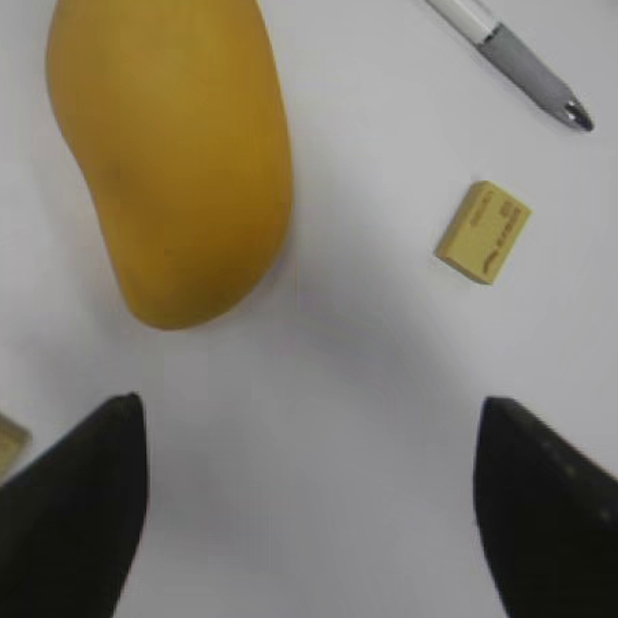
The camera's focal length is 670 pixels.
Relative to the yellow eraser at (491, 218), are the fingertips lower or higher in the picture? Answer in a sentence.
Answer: The fingertips are lower in the picture.
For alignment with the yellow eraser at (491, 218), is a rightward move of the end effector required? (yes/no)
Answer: Yes
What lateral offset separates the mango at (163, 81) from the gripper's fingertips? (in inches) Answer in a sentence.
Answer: Measured left/right from the fingertips, the mango at (163, 81) sits 1.4 in left.
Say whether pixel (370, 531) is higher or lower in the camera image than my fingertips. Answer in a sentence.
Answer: In the camera image, pixel (370, 531) appears lower than the fingertips.
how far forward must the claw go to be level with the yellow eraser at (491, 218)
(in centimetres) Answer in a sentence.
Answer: Depth-wise, along the approach, the yellow eraser at (491, 218) lies in front of the fingers by 13.0 cm.
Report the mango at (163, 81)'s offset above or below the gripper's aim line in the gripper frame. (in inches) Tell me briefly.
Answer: Move 2.3 in up.
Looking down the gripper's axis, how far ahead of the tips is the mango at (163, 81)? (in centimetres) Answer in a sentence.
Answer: In the gripper's forward direction, the gap from the tips to the mango at (163, 81) measures 7.6 cm.
